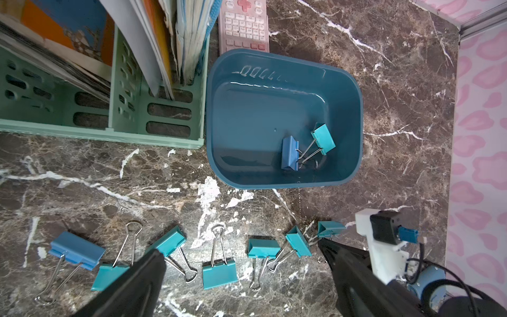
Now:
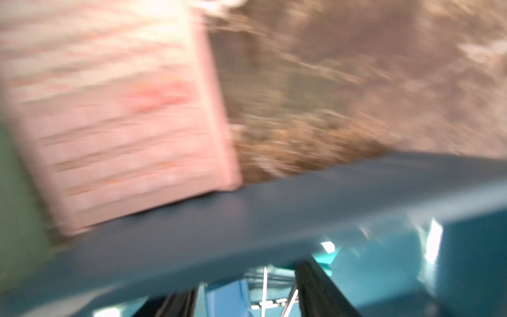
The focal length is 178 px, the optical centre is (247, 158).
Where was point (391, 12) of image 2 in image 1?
[313, 53]
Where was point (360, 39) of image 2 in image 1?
[305, 56]
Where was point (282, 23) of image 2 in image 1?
[286, 45]
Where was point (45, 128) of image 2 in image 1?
[229, 42]
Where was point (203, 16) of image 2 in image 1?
[268, 35]
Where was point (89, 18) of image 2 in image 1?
[246, 24]
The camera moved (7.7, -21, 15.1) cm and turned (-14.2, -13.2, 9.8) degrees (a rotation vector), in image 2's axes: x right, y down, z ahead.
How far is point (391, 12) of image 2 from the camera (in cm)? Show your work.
Same point in image 1: (313, 53)
Lens distortion: small, but non-square pixels can throw off triangulation
Estimated depth ~ 9.0 cm
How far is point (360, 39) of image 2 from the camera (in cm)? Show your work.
Same point in image 1: (305, 56)
Lens distortion: small, but non-square pixels can throw off triangulation
Estimated depth ~ 9.1 cm
